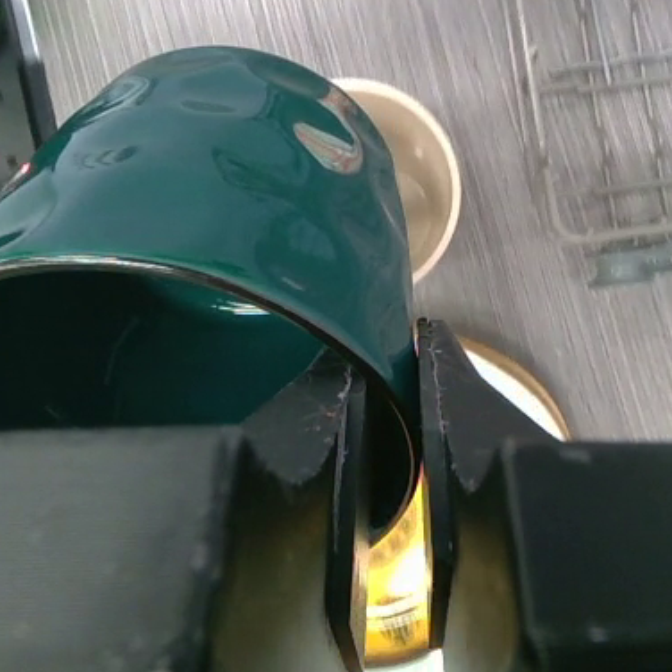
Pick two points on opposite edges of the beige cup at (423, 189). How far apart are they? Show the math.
Physical size ≈ 6.9 cm
Opposite edges: (381, 83), (446, 248)
Size in the image = √((446 − 381)² + (248 − 83)²) = 177 px
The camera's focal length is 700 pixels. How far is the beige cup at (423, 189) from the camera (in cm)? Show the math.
Distance from the camera = focal length × physical size / size in the image = 700 × 6.9 / 177 = 27.3 cm
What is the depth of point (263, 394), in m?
0.17
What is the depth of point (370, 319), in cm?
11.2
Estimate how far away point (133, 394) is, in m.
0.16
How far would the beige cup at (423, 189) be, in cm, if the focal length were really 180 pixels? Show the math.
Distance from the camera = focal length × physical size / size in the image = 180 × 6.9 / 177 = 7.0 cm
